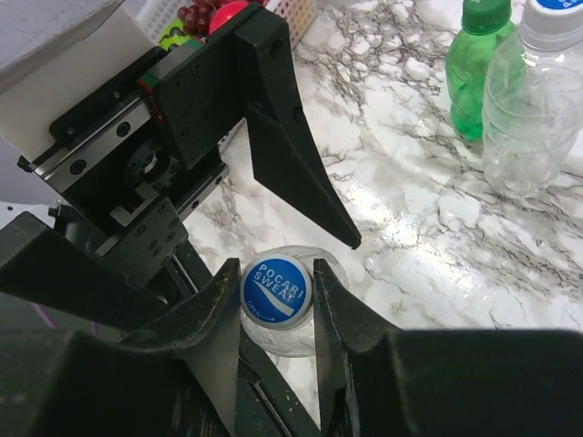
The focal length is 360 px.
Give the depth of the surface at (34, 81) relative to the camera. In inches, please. That's 4.2 in.
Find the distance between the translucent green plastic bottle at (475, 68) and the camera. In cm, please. I'd say 27.7 cm.
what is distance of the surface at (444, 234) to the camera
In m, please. Approximately 0.360 m.
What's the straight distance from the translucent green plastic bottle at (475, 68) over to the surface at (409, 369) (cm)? Looks like 30.8 cm.
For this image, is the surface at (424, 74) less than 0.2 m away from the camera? Nope.
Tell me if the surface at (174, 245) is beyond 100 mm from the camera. Yep.
